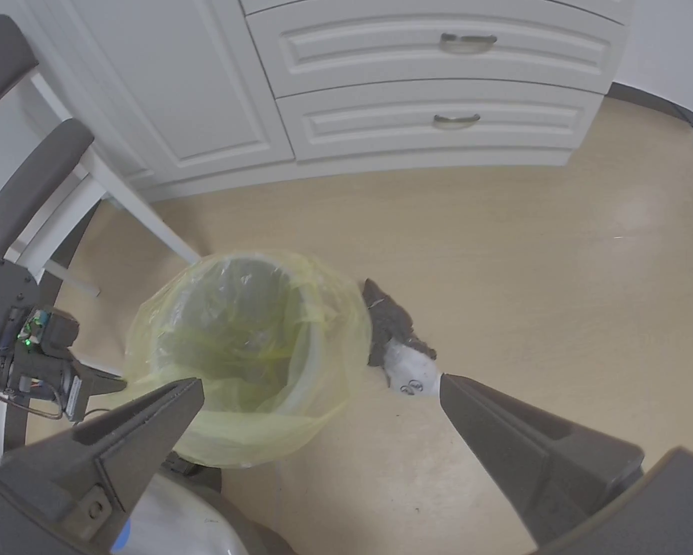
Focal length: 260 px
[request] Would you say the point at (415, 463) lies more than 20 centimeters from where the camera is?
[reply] Yes
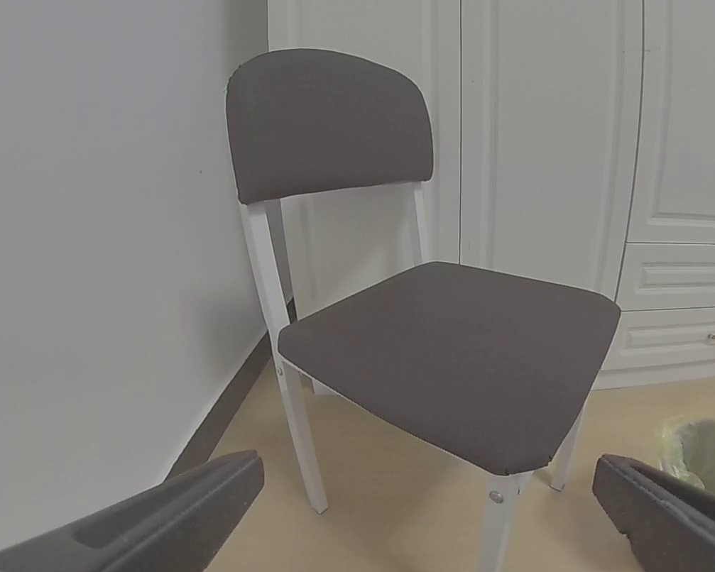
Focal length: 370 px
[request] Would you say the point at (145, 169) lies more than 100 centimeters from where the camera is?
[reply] No
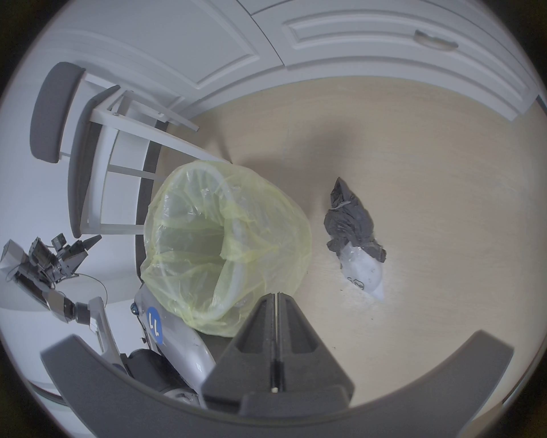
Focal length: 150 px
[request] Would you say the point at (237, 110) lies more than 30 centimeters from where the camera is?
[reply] Yes
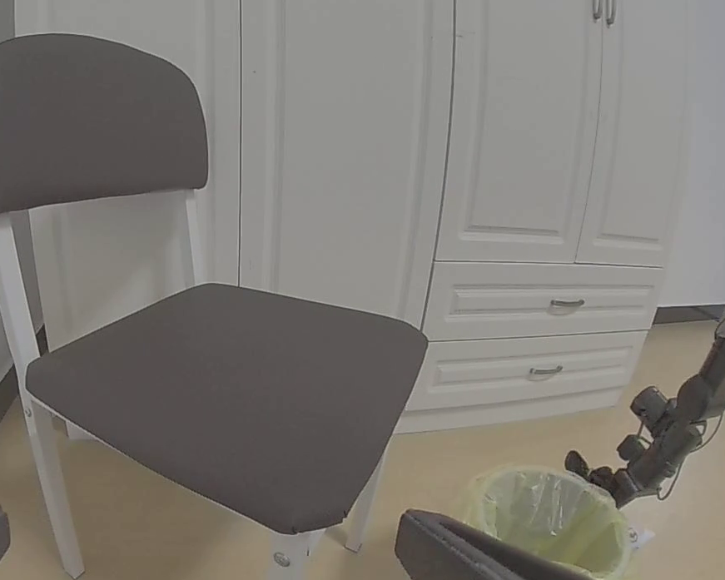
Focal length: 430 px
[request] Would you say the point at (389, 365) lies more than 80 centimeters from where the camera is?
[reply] No
